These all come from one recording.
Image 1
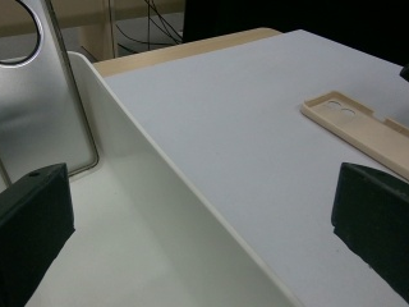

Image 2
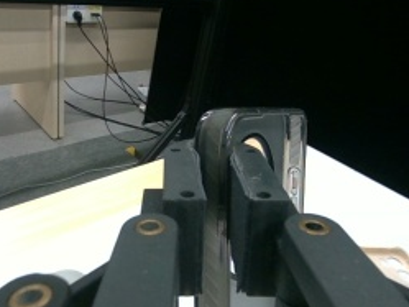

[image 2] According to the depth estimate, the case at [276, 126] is 0.119 m from the camera.
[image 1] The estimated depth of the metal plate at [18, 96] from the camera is 0.208 m.
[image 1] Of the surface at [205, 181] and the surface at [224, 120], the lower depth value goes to the surface at [205, 181].
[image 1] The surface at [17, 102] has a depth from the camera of 0.208 m.
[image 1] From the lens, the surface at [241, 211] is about 0.243 m away.
